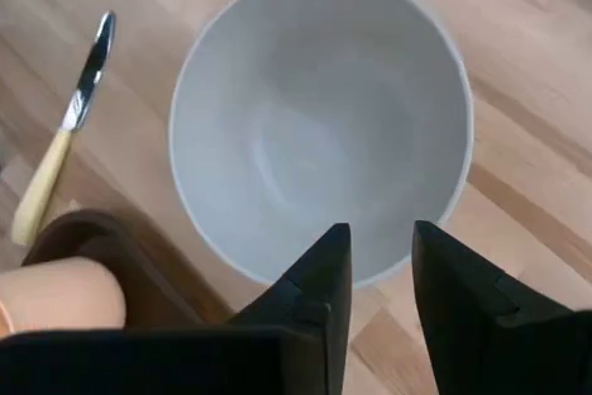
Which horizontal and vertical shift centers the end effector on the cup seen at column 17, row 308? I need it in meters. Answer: 0.21 to the left; 0.11 down
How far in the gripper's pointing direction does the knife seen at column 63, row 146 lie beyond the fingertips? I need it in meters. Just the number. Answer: 0.24
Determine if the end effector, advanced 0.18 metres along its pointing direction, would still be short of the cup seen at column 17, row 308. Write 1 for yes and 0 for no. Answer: 0
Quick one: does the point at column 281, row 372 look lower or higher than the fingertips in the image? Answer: lower
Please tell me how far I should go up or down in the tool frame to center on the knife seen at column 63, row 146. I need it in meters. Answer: 0.05 down
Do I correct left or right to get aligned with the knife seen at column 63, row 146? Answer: left
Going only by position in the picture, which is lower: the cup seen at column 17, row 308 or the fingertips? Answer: the cup seen at column 17, row 308
